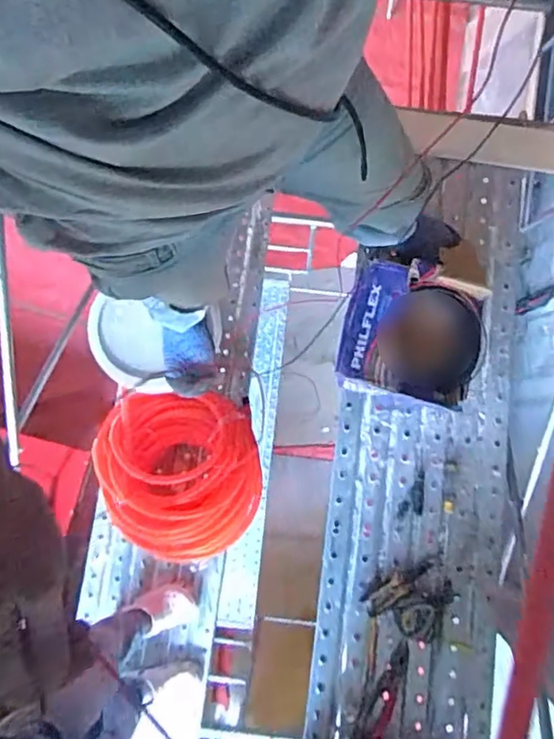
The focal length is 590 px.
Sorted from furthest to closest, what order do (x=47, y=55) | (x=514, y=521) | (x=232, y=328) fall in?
1. (x=232, y=328)
2. (x=514, y=521)
3. (x=47, y=55)

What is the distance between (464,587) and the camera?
136.3 cm

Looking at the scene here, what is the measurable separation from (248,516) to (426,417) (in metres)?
0.581

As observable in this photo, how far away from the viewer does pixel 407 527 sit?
1356mm

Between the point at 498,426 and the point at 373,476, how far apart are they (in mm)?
309

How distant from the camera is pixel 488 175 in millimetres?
1370

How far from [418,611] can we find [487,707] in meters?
0.278

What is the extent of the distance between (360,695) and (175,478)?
2.226ft

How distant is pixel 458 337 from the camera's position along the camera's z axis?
132.0 cm

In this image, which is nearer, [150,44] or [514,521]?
[150,44]

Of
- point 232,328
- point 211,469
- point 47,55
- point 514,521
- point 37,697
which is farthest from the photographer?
point 232,328

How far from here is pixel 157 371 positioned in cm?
140.0

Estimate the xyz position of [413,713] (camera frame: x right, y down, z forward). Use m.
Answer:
(0.305, 0.757, 1.383)

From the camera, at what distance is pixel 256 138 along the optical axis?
14.10 inches

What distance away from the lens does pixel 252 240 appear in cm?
181.0

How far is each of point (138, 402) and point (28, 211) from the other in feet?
4.076

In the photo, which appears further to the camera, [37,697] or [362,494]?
[362,494]

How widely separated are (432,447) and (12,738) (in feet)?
3.058

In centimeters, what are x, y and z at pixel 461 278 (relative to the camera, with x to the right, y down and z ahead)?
(40.2, -19.8, 126.3)

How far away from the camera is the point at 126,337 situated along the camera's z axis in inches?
55.50

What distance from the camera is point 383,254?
1290 millimetres

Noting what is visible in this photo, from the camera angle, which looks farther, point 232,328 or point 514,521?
point 232,328

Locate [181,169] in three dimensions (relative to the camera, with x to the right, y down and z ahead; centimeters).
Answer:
(-6.0, -12.5, 36.5)
